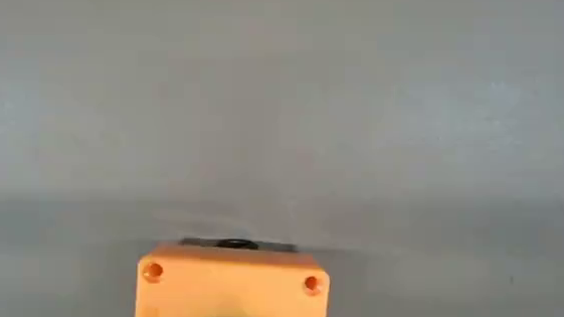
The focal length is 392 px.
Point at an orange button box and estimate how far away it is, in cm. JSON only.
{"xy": [232, 307], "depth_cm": 16.6}
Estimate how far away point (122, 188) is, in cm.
22.3
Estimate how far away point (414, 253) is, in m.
0.23
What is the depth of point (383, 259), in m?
0.23
